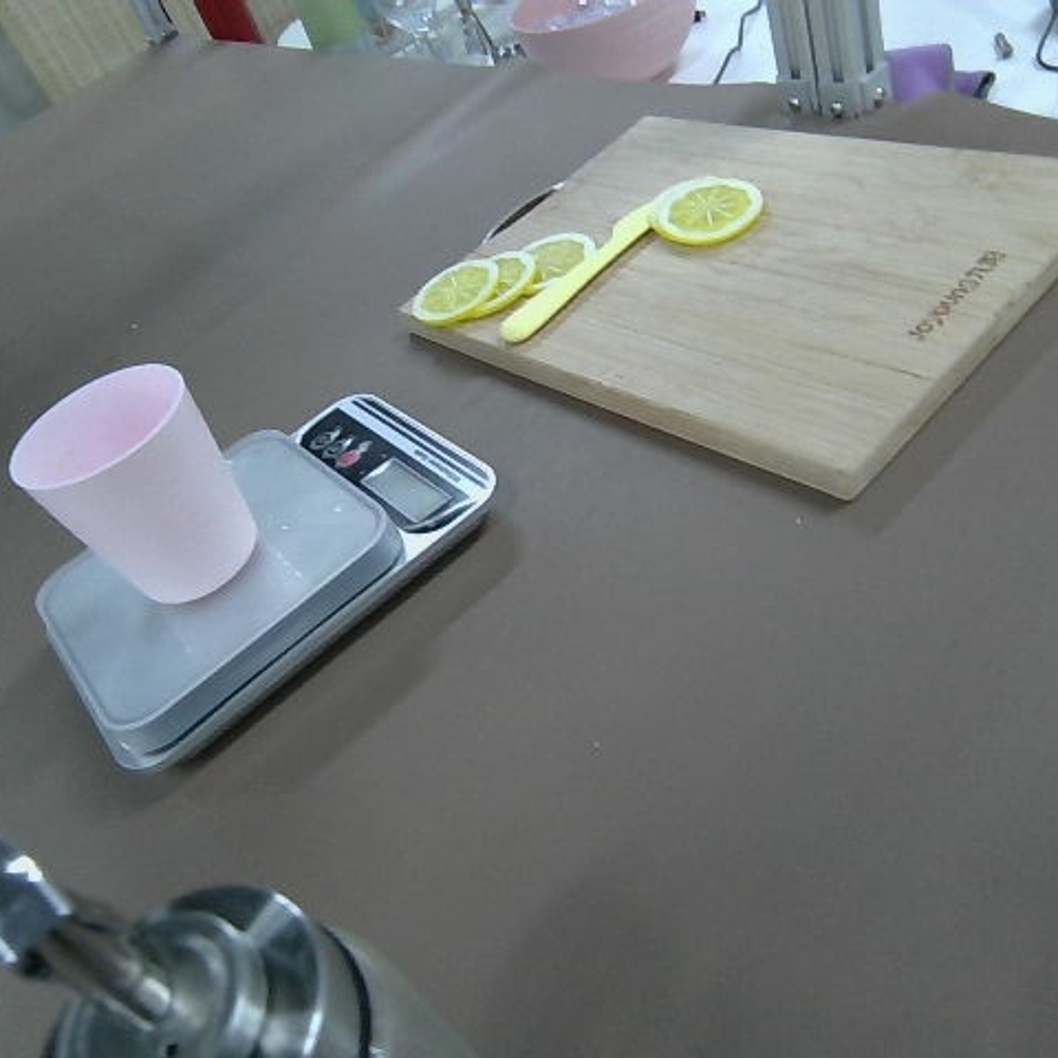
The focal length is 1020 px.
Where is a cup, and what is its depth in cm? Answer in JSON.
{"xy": [115, 468], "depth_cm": 38.4}
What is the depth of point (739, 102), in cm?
69.8
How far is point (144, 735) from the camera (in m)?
0.41
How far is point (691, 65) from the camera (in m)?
1.06
